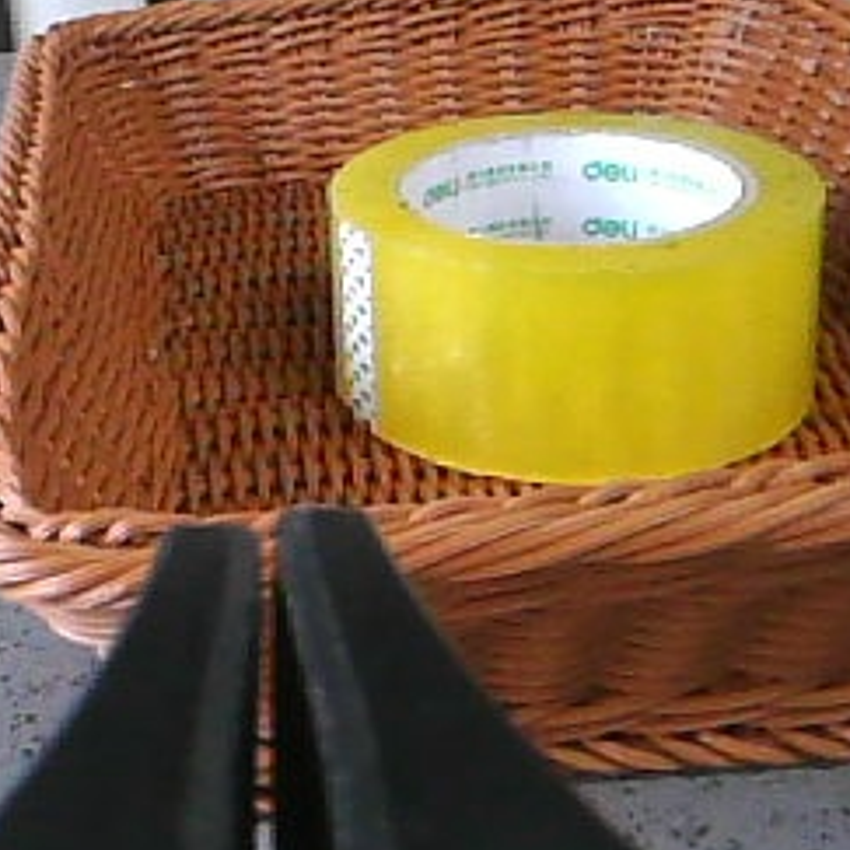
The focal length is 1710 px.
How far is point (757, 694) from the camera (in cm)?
28.0
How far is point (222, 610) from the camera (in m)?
0.099
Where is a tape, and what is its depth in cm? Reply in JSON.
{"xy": [571, 292], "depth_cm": 33.9}
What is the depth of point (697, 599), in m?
0.255
